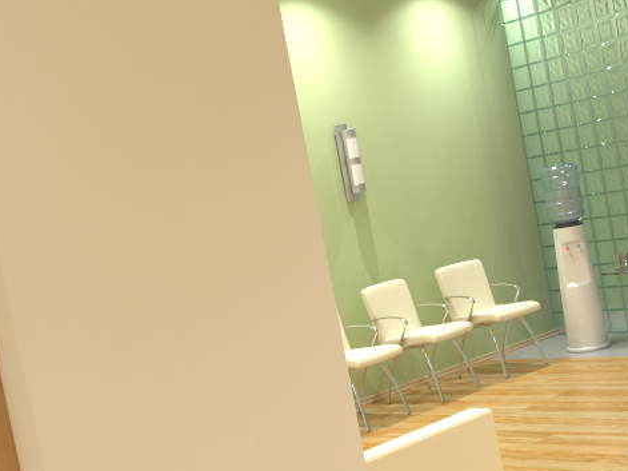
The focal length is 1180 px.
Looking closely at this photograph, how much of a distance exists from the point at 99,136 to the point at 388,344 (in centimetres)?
558

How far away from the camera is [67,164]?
2.84 m

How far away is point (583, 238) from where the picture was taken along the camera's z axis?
9.40m

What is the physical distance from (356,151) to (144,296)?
6.10 meters

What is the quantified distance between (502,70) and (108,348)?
8.01 metres

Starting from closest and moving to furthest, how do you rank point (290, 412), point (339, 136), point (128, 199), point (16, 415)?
1. point (16, 415)
2. point (128, 199)
3. point (290, 412)
4. point (339, 136)

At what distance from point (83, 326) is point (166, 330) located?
9.1 inches

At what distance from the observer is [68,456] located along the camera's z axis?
2.76 m

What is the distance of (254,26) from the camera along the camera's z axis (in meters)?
3.25

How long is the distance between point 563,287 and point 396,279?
1.41 metres

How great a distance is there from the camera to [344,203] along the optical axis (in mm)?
9002

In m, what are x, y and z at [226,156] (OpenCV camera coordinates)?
(-0.23, -0.21, 3.14)

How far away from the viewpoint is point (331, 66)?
9.04 metres

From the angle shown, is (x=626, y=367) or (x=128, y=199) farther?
(x=626, y=367)

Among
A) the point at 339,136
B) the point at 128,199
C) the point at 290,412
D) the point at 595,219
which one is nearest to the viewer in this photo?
the point at 128,199

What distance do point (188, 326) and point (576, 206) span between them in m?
6.80

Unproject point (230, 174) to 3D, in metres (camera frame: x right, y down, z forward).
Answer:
(-0.22, -0.16, 3.15)

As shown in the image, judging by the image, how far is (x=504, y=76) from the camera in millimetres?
10391

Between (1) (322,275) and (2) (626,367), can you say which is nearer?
(1) (322,275)

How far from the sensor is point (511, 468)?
6.30m

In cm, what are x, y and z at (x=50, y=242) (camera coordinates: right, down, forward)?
(-62, 2, 279)

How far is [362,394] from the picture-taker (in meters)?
8.61

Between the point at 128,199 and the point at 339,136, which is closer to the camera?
the point at 128,199
